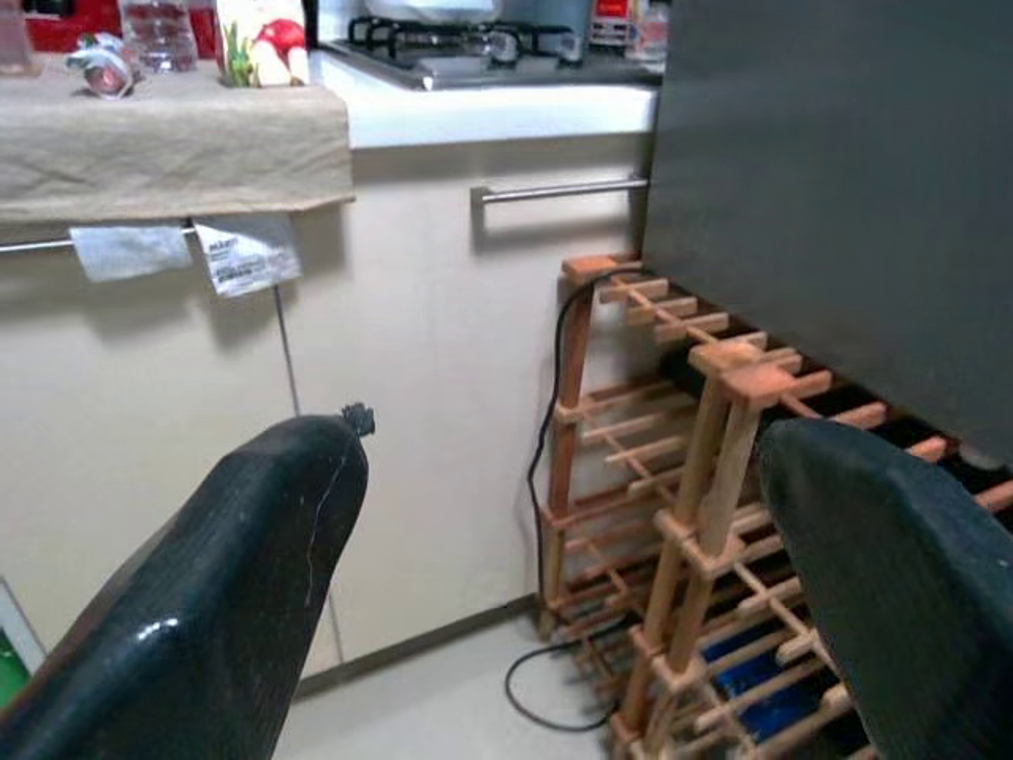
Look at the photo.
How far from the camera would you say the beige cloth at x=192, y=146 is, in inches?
Roughly 17.4 in from the viewpoint.
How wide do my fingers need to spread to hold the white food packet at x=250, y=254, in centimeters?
6.3 cm
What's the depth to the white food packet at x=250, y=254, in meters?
Estimated at 0.483 m.
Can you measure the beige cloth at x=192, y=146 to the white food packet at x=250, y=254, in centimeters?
Around 8.2 cm, point to point.
